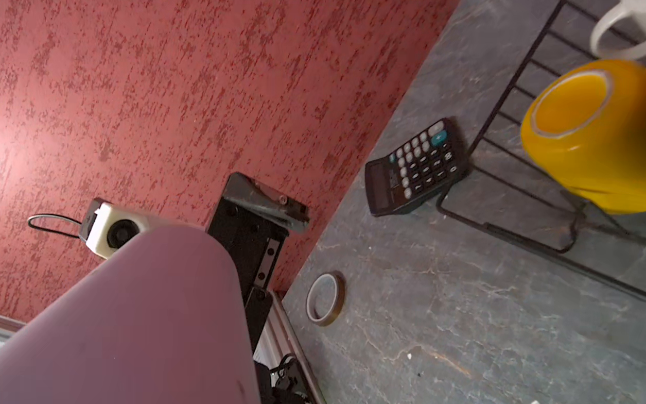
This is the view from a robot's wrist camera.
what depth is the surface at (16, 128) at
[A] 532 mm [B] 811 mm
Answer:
A
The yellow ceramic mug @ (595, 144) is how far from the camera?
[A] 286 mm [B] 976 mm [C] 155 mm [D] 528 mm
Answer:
A
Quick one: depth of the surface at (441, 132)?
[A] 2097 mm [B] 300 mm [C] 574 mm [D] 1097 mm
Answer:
C
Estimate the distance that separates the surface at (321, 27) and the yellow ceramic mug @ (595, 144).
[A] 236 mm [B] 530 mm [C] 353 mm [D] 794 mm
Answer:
B
